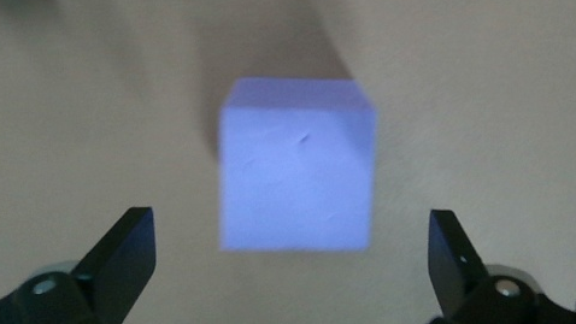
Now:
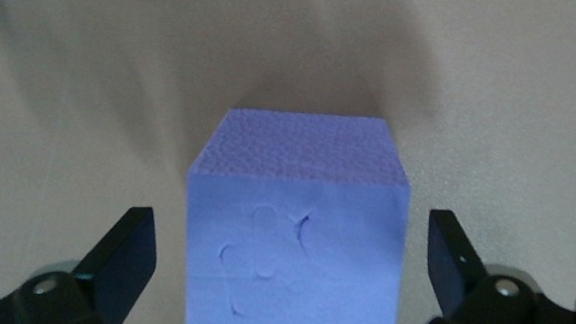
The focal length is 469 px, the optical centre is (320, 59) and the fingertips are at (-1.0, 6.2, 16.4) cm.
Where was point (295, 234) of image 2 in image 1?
[298, 150]
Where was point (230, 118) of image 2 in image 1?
[241, 82]
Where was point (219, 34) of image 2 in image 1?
[227, 22]
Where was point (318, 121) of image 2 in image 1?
[307, 82]
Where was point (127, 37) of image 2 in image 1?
[155, 27]
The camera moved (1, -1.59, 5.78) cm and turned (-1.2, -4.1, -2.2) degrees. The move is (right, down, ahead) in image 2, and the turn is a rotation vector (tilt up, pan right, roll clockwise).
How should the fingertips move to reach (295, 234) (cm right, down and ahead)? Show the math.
Same point in image 1: (298, 150)
Lens distortion: small
Without the rotation = (298, 150) rotated by (1.2, 4.1, 2.2) degrees = (328, 139)
Shift in y = 139 - 234 = -95 px
Pixels from centre = 139 - 59 = 80 px
Depth = (focal length × move down - pixels from centre × move ahead) / shift = (469 × (-1.59) - 80 × 5.78) / (-95) = (-745.71 - 462.4) / (-95) = -1208.11 / (-95) = 12.7 cm
Right of the camera = (x - centre x) × depth / focal length = (295 - 320) × 12.7 / 469 = -0.7 cm
Down from the camera = (y - centre y) × depth / focal length = (234 - 59) × 12.7 / 469 = 4.7 cm
Offset = (right, down, depth) - fingertips = (-0.7, 4.7, 12.7) - (-1.0, 6.2, 16.4) = (0.3, -1.5, -3.7) cm
Between the fingers? maybe
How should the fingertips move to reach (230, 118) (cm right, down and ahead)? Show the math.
Same point in image 1: (241, 82)
Lens distortion: small
Without the rotation = (241, 82) rotated by (1.2, 4.1, 2.2) degrees = (275, 70)
Shift in y = 70 - 118 = -48 px
Pixels from centre = 70 - 59 = 11 px
Depth = (focal length × move down - pixels from centre × move ahead) / shift = (469 × (-1.59) - 11 × 5.78) / (-48) = (-745.71 - 63.58) / (-48) = -809.29 / (-48) = 16.9 cm
Right of the camera = (x - centre x) × depth / focal length = (230 - 320) × 16.9 / 469 = -3.2 cm
Down from the camera = (y - centre y) × depth / focal length = (118 - 59) × 16.9 / 469 = 2.1 cm
Offset = (right, down, depth) - fingertips = (-3.2, 2.1, 16.9) - (-1.0, 6.2, 16.4) = (-2.2, -4.1, 0.5) cm
Between the fingers? no
